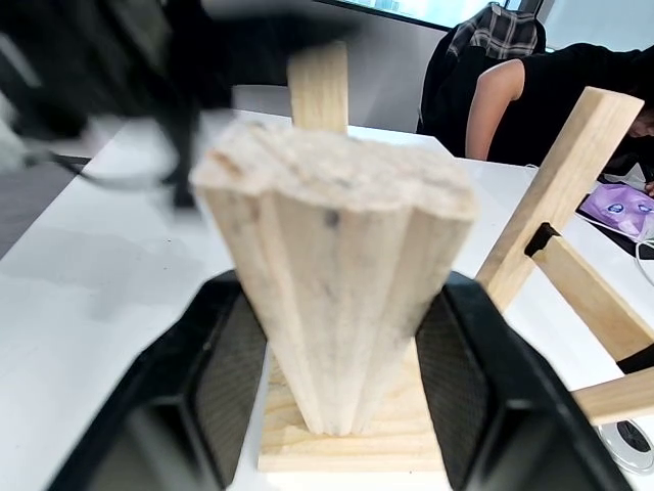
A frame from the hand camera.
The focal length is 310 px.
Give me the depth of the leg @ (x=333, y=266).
roughly 6.3 cm

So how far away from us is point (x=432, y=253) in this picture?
roughly 6.2 cm

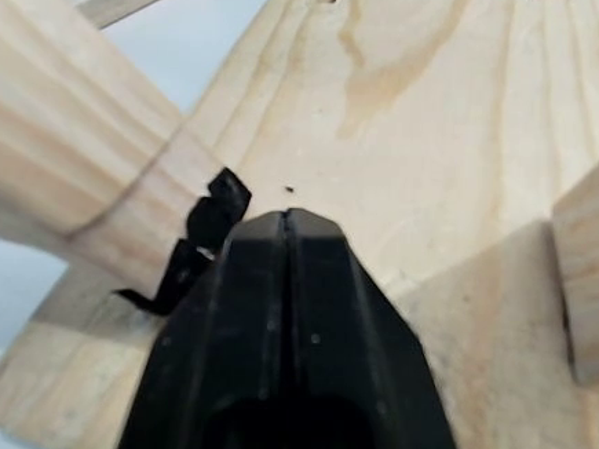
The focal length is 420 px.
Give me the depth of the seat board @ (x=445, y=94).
roughly 12.6 cm

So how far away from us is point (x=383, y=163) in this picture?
roughly 11.1 cm

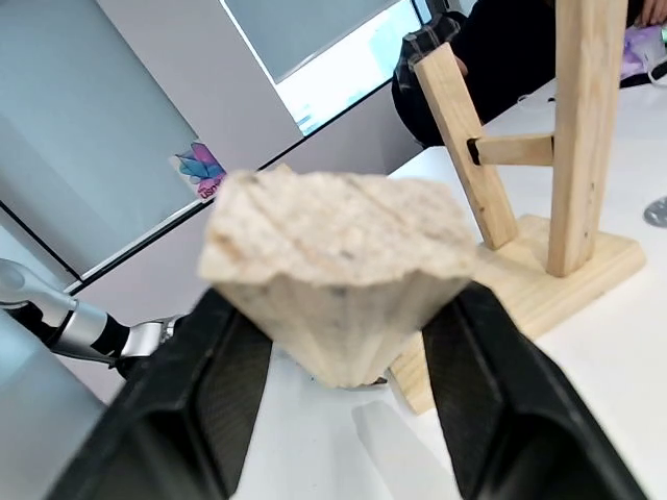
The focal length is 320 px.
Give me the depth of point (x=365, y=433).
roughly 28.8 cm

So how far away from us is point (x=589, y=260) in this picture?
roughly 28.3 cm

